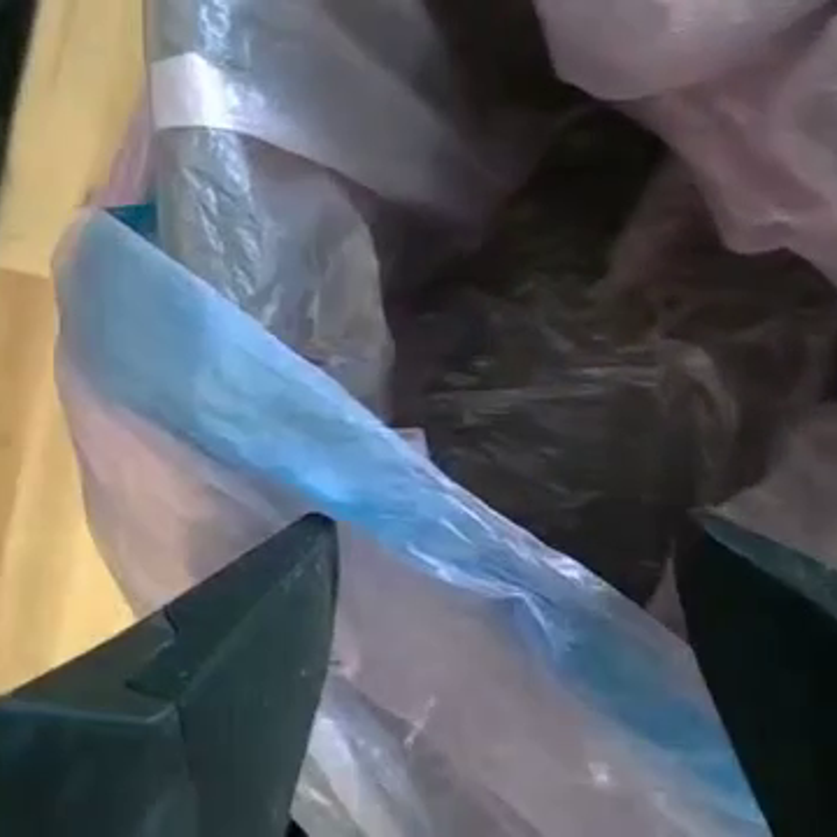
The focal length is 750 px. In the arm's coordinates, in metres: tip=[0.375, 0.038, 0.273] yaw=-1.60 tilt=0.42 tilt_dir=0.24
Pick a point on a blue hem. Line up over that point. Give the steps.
Blue hem: at (377, 524)
Spot straight below the gripper: (516, 548)
Error right in the image ≈ -0.019 m
Error up in the image ≈ 0.004 m
Image right, in the arm's axes = (cos(yaw), sin(yaw)) = (cos(-1.60), sin(-1.60)) = (-0.029, -1.000)
Image up, in the arm's axes = (-sin(yaw), cos(yaw)) = (1.000, -0.029)
Move = error right × image right + error up × image up = -0.019 × (-0.029, -1.000) + 0.004 × (1.000, -0.029) = (0.005, 0.019) m
Goal = tip + move = (0.375, 0.038) + (0.005, 0.019) = (0.380, 0.057) m
Length of the move = √(0.005² + 0.019²) = 0.01965 m
Lined up already (within 0.02 m)? 0.01965 < 0.02, so yes
